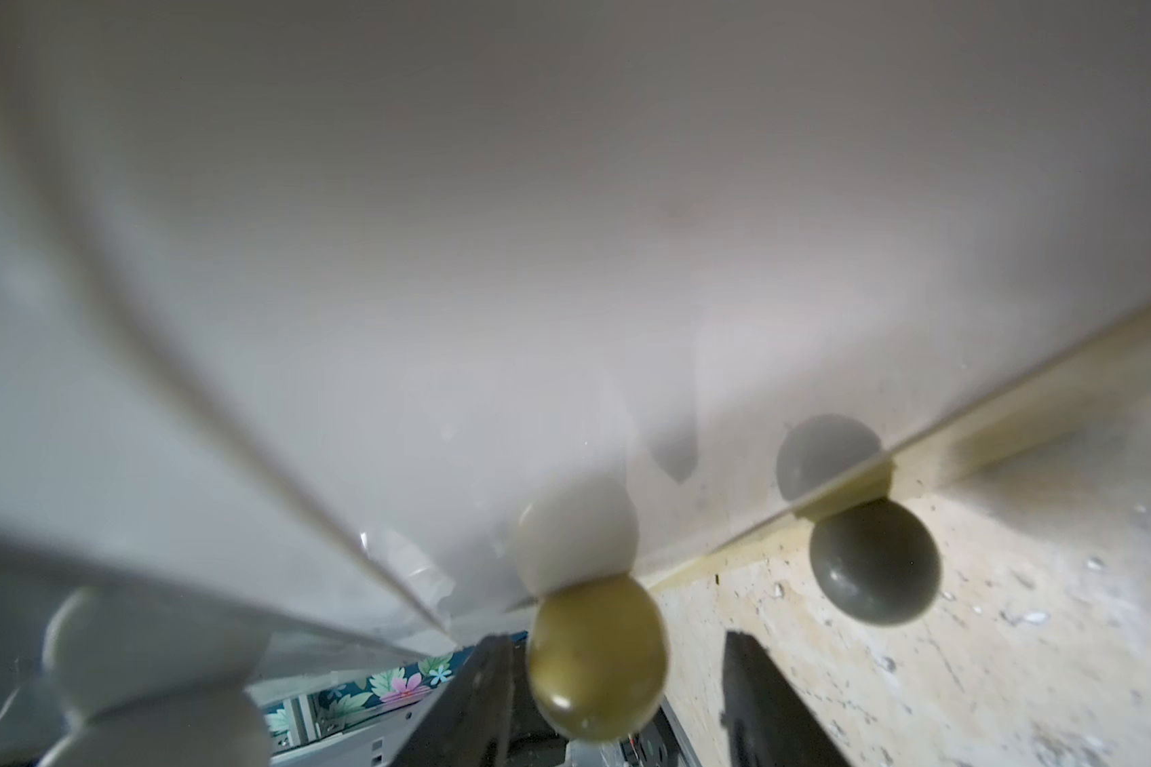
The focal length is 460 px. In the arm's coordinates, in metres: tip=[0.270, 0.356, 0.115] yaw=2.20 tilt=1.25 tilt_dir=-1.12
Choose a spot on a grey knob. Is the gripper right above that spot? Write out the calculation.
Grey knob: at (875, 564)
Going straight down, the gripper lands at: (829, 595)
Gap right in the picture ~ 0.007 m
Gap up in the picture ~ 0.013 m
Picture right, in the arm's axes = (cos(yaw), sin(yaw)) = (cos(2.20), sin(2.20)) = (-0.589, 0.808)
Picture up, in the arm's axes = (-sin(yaw), cos(yaw)) = (-0.808, -0.589)
Move = gap right * picture right + gap up * picture up = 0.007 * (-0.589, 0.808) + 0.013 * (-0.808, -0.589) = (-0.015, -0.002) m
Target = tip + move = (0.270, 0.356) + (-0.015, -0.002) = (0.255, 0.354) m
Distance to move = sqrt((-0.015)**2 + (-0.002)**2) = 0.015 m
Lined up (within 0.02 m)? 0.015 < 0.02, so yes
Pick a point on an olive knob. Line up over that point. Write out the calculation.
Olive knob: at (597, 656)
Going straight down, the gripper lands at: (829, 595)
Gap right in the picture ~ 0.008 m (measured in the arm's xy plane; from this camera angle, the point appears left of the landing spot)
Gap up in the picture ~ 0.009 m (measured in the arm's xy plane; from this camera angle, the point appears below the landing spot)
Picture right, in the arm's axes = (cos(yaw), sin(yaw)) = (cos(2.20), sin(2.20)) = (-0.589, 0.808)
Picture up, in the arm's axes = (-sin(yaw), cos(yaw)) = (-0.808, -0.589)
Move = gap right * picture right + gap up * picture up = 0.008 * (-0.589, 0.808) + 0.009 * (-0.808, -0.589) = (-0.012, 0.001) m
Target = tip + move = (0.270, 0.356) + (-0.012, 0.001) = (0.258, 0.357) m
Distance to move = sqrt((-0.012)**2 + 0.001**2) = 0.012 m
Lined up to begin with (within 0.02 m)? 0.012 < 0.02, so yes
